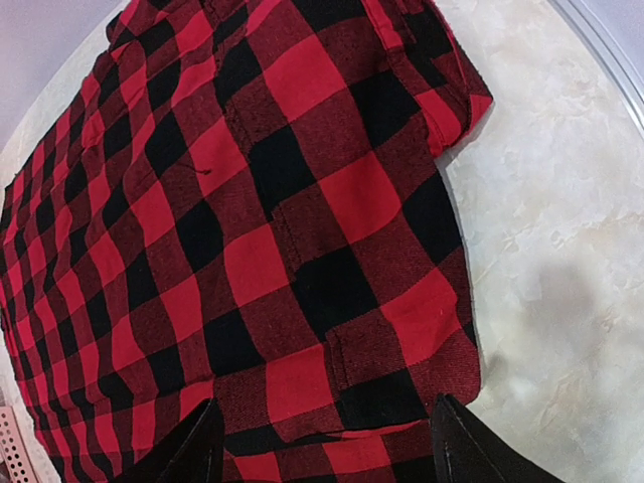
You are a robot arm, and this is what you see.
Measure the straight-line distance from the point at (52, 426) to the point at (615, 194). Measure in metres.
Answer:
0.619
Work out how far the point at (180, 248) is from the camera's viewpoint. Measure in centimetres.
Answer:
23.3
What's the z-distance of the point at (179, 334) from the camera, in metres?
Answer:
0.234
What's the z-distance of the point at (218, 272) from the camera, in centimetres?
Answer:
21.5
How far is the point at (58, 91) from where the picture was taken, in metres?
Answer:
0.377
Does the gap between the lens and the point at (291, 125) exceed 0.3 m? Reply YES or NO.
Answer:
NO
